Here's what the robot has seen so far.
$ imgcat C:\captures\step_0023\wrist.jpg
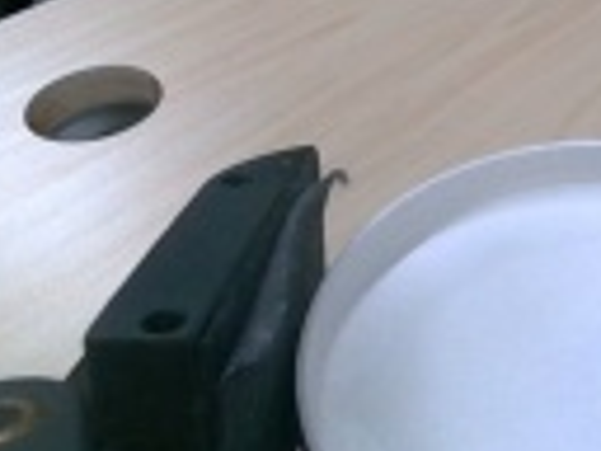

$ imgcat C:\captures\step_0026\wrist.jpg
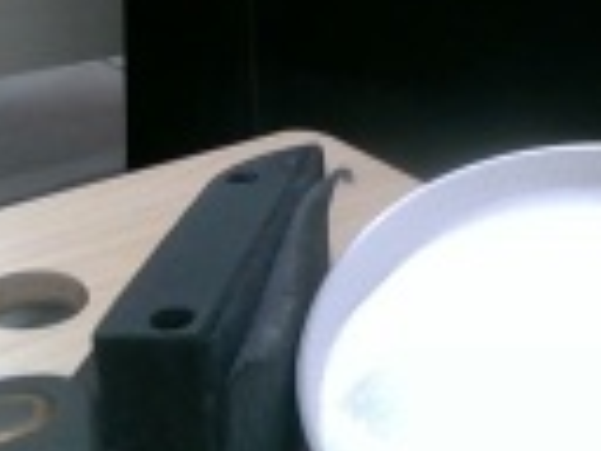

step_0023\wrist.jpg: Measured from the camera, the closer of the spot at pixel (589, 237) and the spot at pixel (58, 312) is the spot at pixel (589, 237).
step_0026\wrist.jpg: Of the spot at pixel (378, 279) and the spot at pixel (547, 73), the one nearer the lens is the spot at pixel (378, 279).
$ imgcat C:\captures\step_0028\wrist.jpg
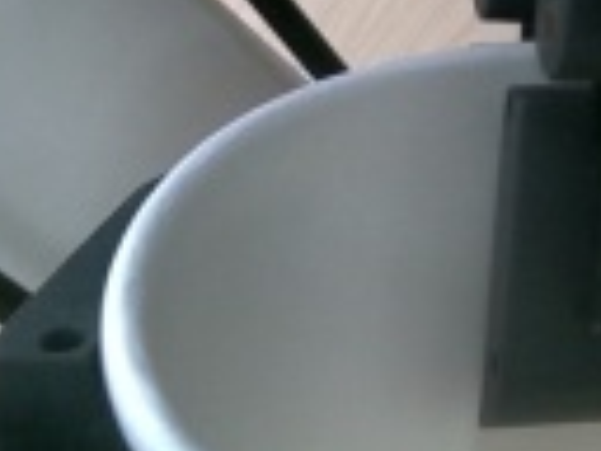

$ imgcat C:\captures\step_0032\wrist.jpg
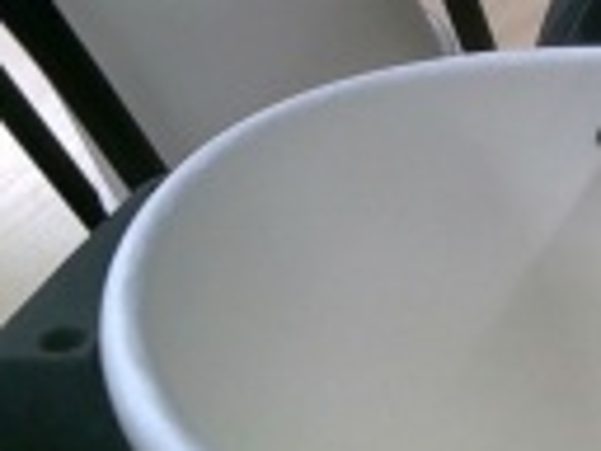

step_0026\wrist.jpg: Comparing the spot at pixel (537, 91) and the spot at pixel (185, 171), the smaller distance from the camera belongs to the spot at pixel (185, 171).
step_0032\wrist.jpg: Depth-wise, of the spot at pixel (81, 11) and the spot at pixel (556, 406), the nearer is the spot at pixel (556, 406).
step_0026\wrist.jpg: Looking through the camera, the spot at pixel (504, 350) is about 0.087 m away.
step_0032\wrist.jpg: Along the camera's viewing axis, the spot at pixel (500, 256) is 0.095 m out.
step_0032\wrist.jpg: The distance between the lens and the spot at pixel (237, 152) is 0.084 m.
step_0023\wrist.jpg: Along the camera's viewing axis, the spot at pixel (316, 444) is 0.081 m out.
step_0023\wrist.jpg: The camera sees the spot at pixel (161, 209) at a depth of 0.351 m.
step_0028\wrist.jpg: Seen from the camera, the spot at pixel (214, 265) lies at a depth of 0.082 m.
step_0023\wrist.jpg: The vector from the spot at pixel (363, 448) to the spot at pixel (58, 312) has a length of 0.251 m.
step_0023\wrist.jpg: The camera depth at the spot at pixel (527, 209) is 0.097 m.
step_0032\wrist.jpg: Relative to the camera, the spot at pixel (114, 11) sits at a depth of 0.162 m.
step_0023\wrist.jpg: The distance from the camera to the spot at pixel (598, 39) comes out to 0.394 m.
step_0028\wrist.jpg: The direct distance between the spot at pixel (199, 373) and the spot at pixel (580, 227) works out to 0.040 m.
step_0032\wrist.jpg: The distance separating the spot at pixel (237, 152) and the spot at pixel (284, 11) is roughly 0.087 m.
